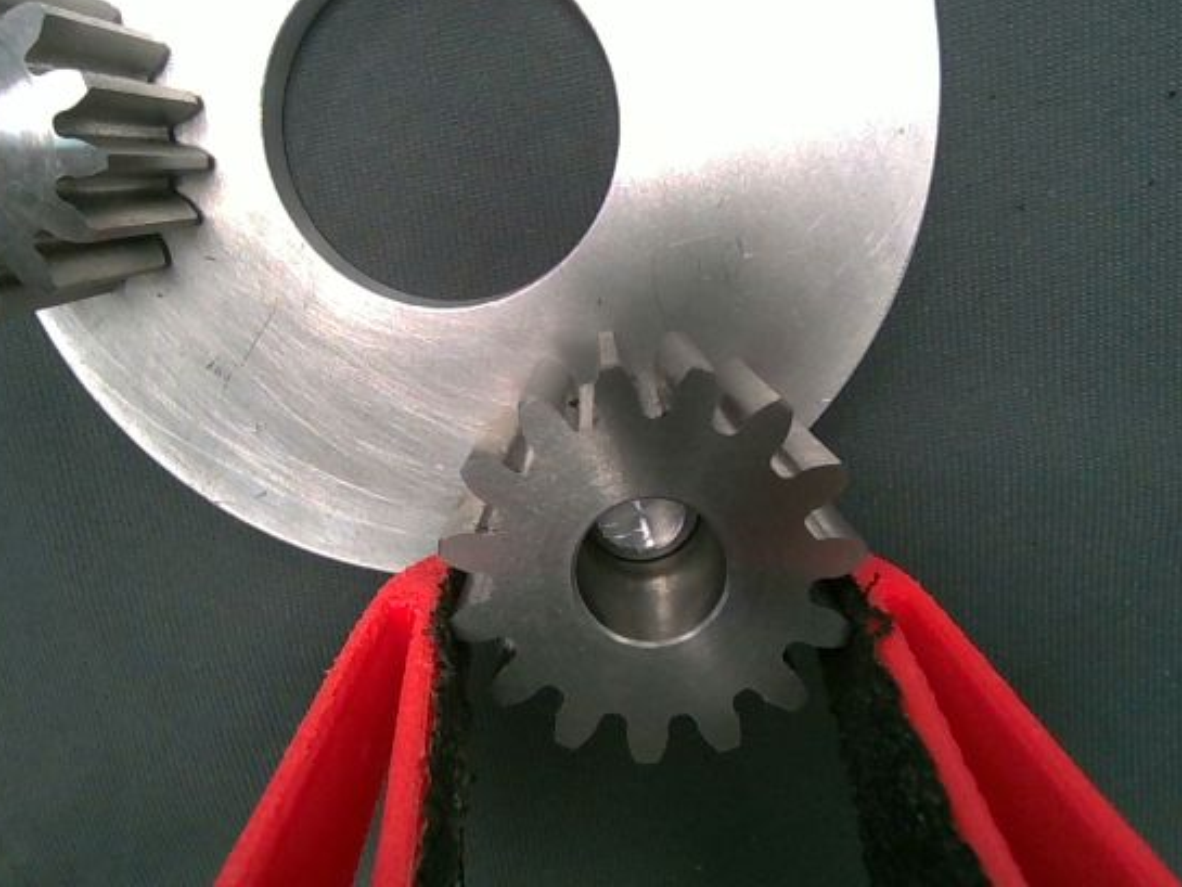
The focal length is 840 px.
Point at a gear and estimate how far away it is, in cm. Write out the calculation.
Position in the image: (645, 560)
Edges: (561, 690), (767, 387)
Apparent size = sqrt((767 - 561)^2 + (690 - 387)^2) = 366 px
Physical size ≈ 3.7 cm
Distance = focal length * physical size / apparent size = 840 * 3.7 / 366 = 8.5 cm
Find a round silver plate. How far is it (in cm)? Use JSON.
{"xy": [324, 400], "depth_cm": 12.5}
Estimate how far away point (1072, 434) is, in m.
0.126
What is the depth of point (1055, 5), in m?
0.111
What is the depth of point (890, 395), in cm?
12.5
